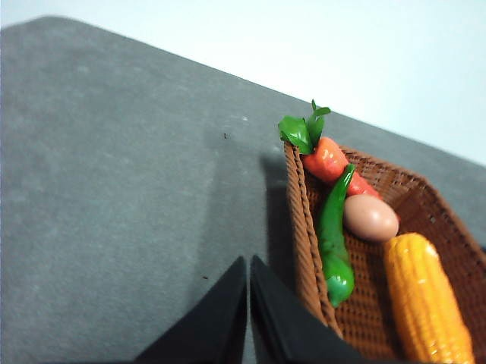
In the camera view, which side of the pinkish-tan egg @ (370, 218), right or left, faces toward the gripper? left
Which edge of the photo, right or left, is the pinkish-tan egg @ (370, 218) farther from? left
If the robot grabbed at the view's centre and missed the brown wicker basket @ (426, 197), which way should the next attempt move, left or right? right
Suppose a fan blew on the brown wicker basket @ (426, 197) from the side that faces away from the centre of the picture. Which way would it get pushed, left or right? left
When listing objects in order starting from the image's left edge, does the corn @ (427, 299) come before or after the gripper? after
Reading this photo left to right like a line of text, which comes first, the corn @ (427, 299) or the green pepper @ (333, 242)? the green pepper
